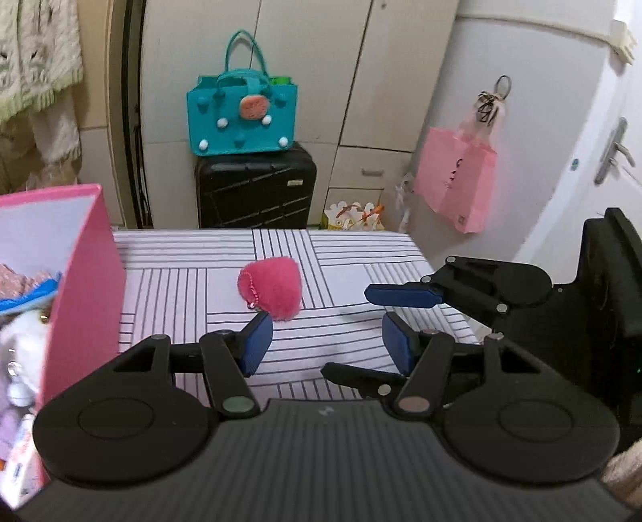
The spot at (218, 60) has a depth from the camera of 732 mm.
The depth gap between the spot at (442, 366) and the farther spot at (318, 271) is 256 mm.
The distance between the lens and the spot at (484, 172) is 740 mm.
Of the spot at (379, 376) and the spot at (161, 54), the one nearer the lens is the spot at (379, 376).
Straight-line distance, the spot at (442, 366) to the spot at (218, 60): 951 mm.
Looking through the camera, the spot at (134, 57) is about 732 mm away.
